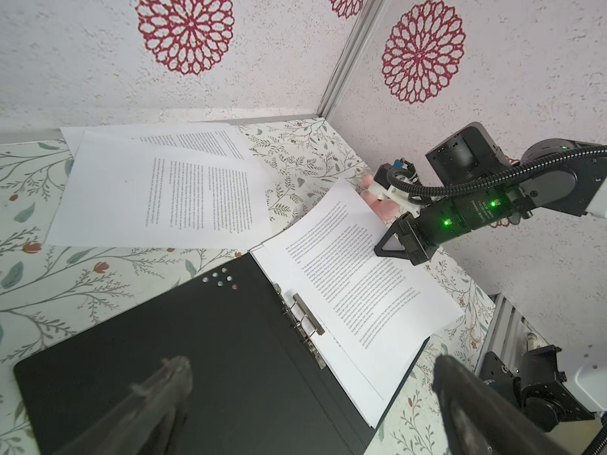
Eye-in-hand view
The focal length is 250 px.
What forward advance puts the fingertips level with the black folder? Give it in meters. The black folder lies ahead of the gripper tips, along the gripper axis, by 0.128 meters.
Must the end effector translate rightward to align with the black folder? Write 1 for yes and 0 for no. 0
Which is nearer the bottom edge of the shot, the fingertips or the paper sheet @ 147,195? The fingertips are nearer the bottom of the shot than the paper sheet @ 147,195.
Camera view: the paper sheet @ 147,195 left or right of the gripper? Compared with the jaws, the paper sheet @ 147,195 is off to the left.
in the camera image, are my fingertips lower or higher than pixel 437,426 In the camera image, the fingertips appear higher than pixel 437,426.
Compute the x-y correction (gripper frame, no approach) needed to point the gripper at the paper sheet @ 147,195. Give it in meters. The sideways and vertical offset from the gripper's axis to the paper sheet @ 147,195 is 0.268 meters left and 0.054 meters down.
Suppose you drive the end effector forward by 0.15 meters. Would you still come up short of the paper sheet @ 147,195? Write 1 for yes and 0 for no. 1
